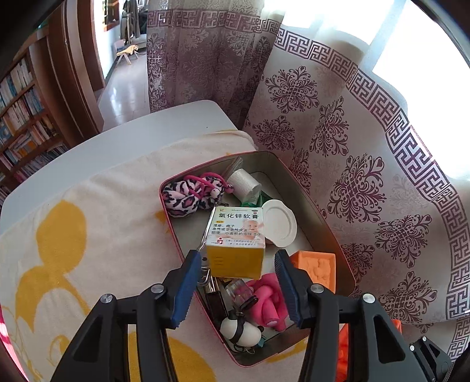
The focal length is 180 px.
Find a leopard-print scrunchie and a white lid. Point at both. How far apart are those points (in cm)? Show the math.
Leopard-print scrunchie: pixel (191, 197), depth ≈ 22.1 cm
White lid: pixel (279, 223), depth ≈ 24.1 cm
Gap across the image ≈ 12.0 cm
Depth gap = 24.1 − 22.1 = 2.0 cm
Straight-line distance = √(gap across the image² + depth gap²) = √(12.0² + 2.0²) = 12.2 cm
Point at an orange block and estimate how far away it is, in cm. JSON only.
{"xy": [317, 266], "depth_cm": 19.5}
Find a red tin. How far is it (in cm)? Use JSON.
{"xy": [313, 223], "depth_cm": 24.1}
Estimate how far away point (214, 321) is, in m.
0.182
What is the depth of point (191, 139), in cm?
32.8
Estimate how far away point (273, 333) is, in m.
0.195
